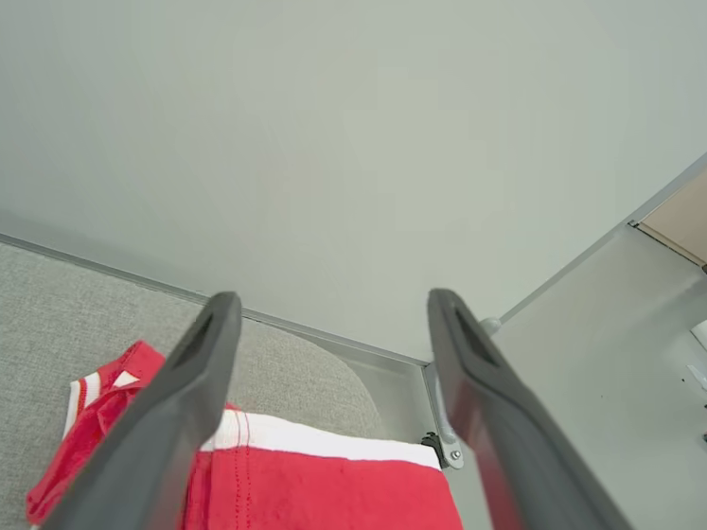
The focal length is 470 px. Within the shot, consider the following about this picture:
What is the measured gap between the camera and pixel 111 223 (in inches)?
23.89

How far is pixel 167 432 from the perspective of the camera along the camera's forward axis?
2.78 inches

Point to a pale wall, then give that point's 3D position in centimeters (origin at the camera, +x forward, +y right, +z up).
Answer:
[232,118], at (52.3, -13.7, 16.7)

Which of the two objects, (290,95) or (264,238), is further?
(264,238)

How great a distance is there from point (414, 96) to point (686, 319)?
2.562 meters

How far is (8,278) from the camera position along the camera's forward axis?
266mm

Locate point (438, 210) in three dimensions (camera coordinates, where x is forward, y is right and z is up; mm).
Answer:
(651, 118, 75)

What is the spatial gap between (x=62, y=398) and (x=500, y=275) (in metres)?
0.653

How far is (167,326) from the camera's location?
1.013 ft

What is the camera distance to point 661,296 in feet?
8.068

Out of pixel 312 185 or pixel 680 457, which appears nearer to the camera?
pixel 312 185

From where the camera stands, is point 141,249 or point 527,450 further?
point 141,249

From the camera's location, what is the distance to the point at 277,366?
0.353 meters

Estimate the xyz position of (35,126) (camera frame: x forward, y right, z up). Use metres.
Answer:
(0.501, -0.361, 0.159)

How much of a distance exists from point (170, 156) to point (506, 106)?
400mm

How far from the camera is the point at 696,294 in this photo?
9.344ft

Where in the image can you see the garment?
(317, 525)

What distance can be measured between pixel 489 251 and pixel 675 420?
1.466m

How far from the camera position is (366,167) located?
1.935 feet
